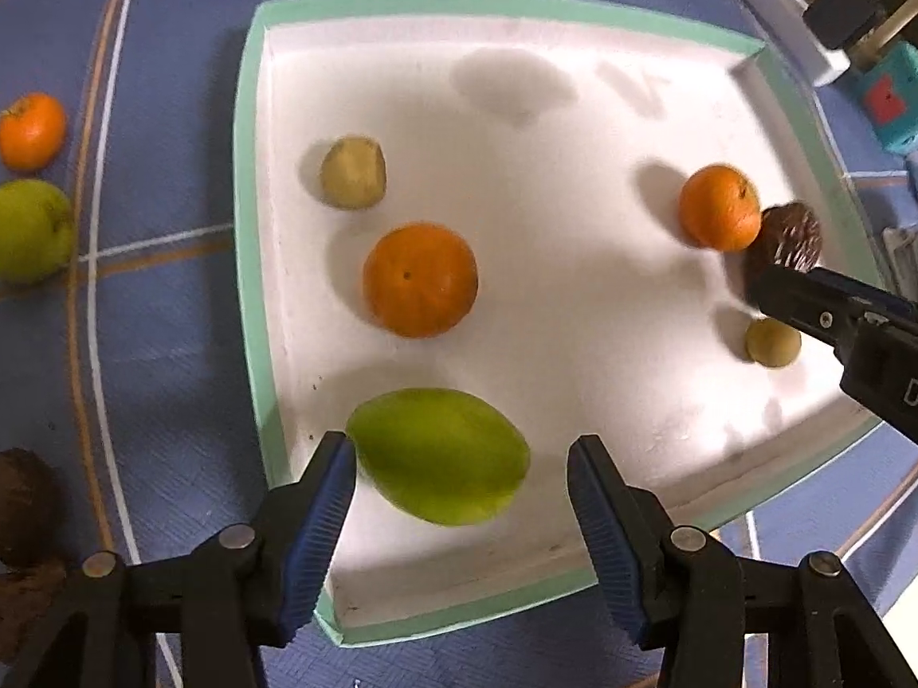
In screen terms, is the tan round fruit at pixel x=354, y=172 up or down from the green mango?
Up

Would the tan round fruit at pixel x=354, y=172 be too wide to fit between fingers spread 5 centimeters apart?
No

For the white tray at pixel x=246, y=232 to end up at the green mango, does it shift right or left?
Right

